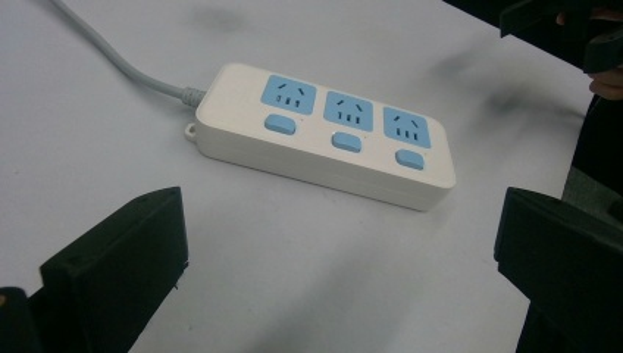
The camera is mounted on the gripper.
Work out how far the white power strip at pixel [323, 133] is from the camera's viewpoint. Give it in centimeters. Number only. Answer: 19.9
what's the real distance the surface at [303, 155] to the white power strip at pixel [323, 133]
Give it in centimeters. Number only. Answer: 2.2
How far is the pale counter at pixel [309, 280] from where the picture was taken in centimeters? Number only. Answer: 16.9
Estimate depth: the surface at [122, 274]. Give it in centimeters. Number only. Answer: 6.4
